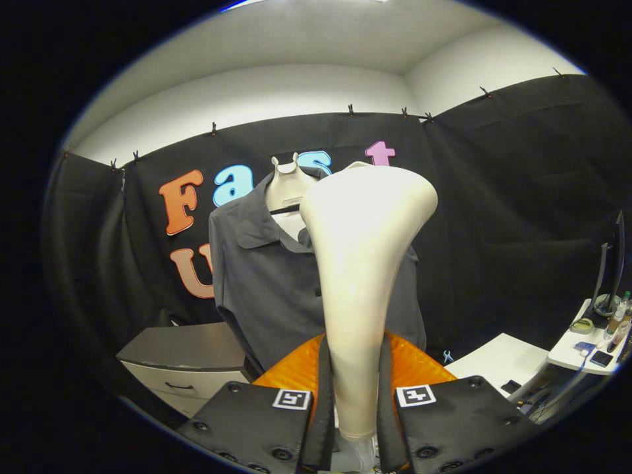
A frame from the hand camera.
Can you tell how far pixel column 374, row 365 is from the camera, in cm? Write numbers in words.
Ten centimetres

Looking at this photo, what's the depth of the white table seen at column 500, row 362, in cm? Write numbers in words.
Forty-eight centimetres

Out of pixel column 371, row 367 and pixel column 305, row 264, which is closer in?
Pixel column 371, row 367

